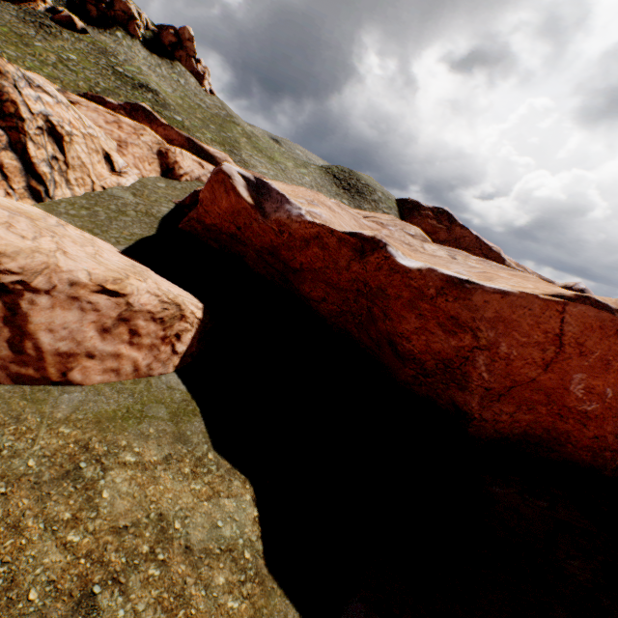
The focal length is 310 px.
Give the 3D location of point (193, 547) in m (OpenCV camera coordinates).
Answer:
(-3.13, 6.48, 8.38)

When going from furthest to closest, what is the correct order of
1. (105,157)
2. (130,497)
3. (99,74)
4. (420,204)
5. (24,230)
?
(420,204) → (99,74) → (105,157) → (24,230) → (130,497)

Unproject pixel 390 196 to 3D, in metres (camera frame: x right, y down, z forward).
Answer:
(16.21, -22.34, 61.38)

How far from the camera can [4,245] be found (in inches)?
404

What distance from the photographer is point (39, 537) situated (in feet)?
24.1

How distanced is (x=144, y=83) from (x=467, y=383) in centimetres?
5683

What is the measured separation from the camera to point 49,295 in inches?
416

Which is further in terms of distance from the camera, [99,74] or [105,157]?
[99,74]

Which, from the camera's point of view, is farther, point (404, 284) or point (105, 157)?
point (105, 157)

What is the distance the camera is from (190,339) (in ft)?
43.7

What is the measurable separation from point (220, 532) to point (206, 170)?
3138 cm

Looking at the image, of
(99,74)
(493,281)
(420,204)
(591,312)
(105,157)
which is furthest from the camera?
(420,204)

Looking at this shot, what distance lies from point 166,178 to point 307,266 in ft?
62.8

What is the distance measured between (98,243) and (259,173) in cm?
2866

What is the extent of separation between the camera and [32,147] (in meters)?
17.1

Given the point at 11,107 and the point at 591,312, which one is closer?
the point at 591,312

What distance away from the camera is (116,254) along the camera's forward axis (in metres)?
14.7

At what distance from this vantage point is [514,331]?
42.4ft

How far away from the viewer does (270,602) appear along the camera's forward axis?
815 cm

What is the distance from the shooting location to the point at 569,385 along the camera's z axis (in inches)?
530

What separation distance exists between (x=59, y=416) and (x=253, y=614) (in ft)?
25.9

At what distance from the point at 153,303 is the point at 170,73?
63888mm

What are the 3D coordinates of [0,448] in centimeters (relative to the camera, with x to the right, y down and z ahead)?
(-834, 377, 835)
